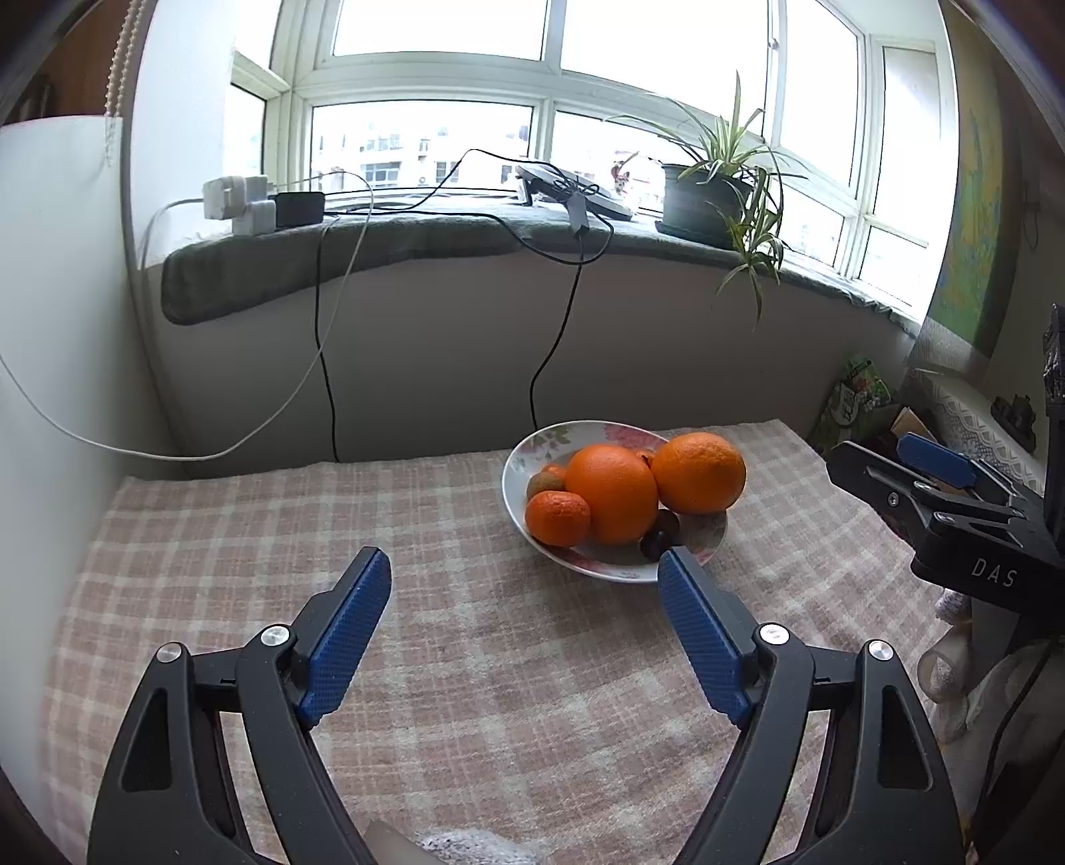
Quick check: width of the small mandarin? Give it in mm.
roughly 41 mm
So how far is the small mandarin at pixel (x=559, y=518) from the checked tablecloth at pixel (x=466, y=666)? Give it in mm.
roughly 106 mm
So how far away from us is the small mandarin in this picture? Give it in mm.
roughly 241 mm
